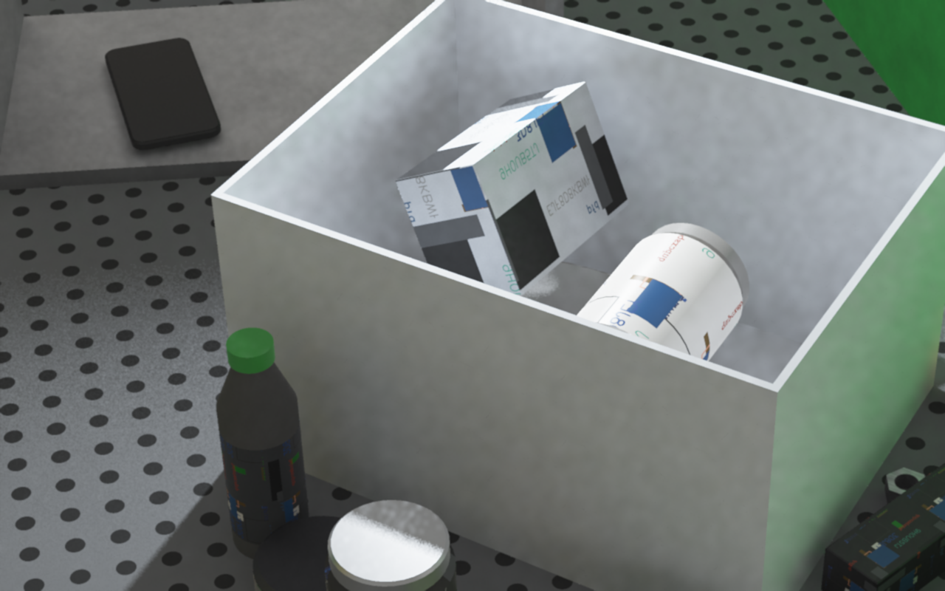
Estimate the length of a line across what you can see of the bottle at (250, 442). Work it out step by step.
Actual size: about 5.1 cm
Endpoints: (221, 446), (300, 437)
Apparent size = sqrt((300 - 221)^2 + (446 - 437)^2) = 80 px
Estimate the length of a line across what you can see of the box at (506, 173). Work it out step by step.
Actual size: about 11.5 cm
Endpoints: (473, 126), (565, 256)
Apparent size = sqrt((565 - 473)^2 + (256 - 126)^2) = 159 px
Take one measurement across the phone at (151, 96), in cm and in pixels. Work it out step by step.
Actual size: about 7.7 cm
Endpoints: (119, 107), (203, 80)
Apparent size = sqrt((203 - 119)^2 + (107 - 80)^2) = 88 px
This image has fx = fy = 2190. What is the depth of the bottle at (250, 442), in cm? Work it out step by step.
Distance = focal length * actual size / apparent size = 2190 * 5.1 / 80 = 139.6 cm
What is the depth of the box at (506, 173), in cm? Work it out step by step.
Distance = focal length * actual size / apparent size = 2190 * 11.5 / 159 = 158.4 cm
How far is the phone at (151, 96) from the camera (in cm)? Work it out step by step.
Distance = focal length * actual size / apparent size = 2190 * 7.7 / 88 = 191.6 cm
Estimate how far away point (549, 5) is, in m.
1.74
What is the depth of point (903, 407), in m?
1.53
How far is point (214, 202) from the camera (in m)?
1.42
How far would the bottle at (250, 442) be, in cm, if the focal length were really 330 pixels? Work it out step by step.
Distance = focal length * actual size / apparent size = 330 * 5.1 / 80 = 21.0 cm
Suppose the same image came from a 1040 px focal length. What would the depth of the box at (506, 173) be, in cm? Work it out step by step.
Distance = focal length * actual size / apparent size = 1040 * 11.5 / 159 = 75.2 cm
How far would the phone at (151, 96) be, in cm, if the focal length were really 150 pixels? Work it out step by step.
Distance = focal length * actual size / apparent size = 150 * 7.7 / 88 = 13.1 cm
